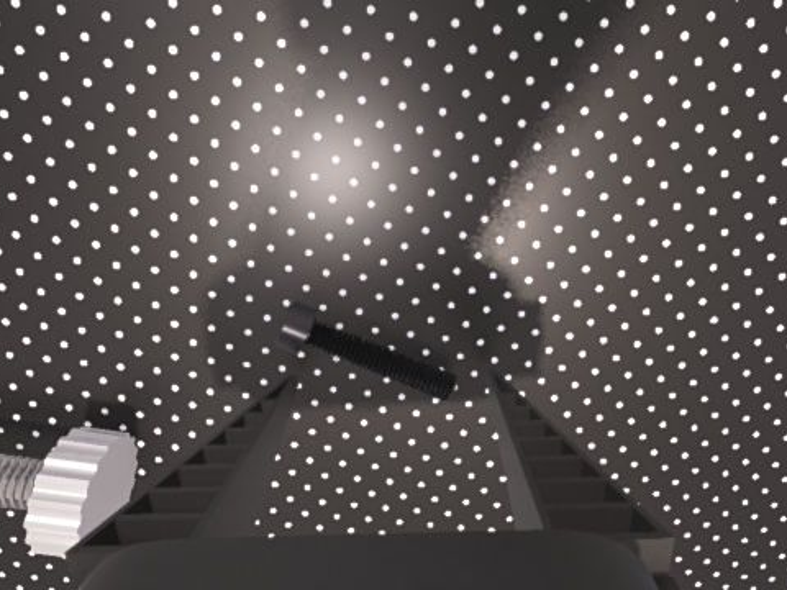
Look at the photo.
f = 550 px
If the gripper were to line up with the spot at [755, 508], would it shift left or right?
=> Right
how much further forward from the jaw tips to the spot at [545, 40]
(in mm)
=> 9 millimetres
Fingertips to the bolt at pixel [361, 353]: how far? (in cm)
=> 1.5 centimetres
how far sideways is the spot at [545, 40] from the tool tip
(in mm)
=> Right: 44 millimetres
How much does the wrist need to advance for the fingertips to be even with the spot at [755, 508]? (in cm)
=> 0.8 centimetres
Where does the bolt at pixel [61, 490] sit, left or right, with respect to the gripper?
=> Left
